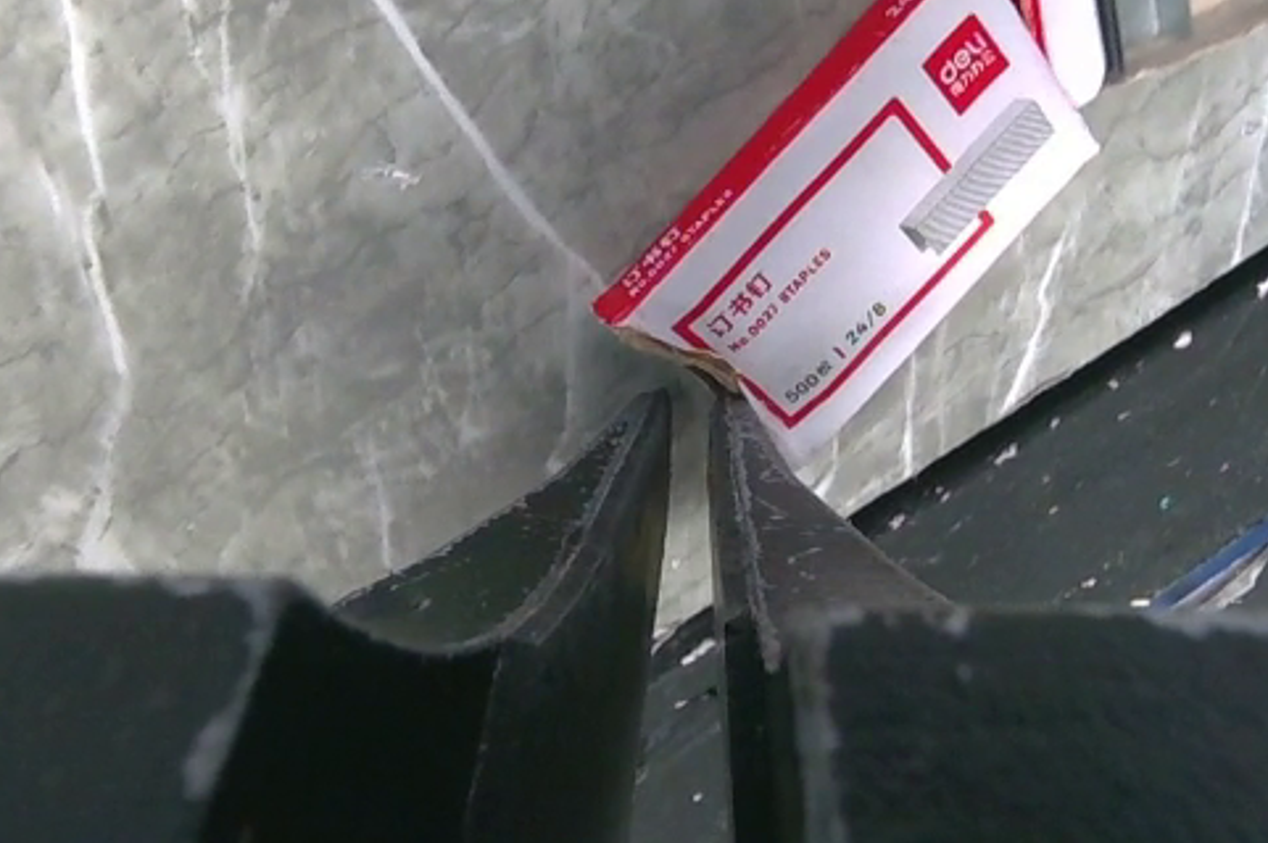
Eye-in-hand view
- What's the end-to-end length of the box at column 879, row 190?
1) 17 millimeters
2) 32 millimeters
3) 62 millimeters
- 3
